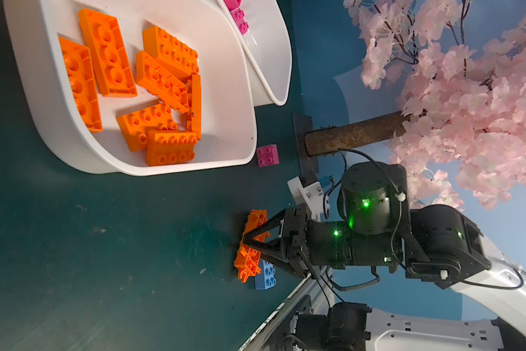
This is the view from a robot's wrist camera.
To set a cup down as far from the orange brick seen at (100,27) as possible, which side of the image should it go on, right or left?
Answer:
right
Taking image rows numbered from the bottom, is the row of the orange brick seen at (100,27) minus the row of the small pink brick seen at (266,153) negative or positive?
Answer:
positive
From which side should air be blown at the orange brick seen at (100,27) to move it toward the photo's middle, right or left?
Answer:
left
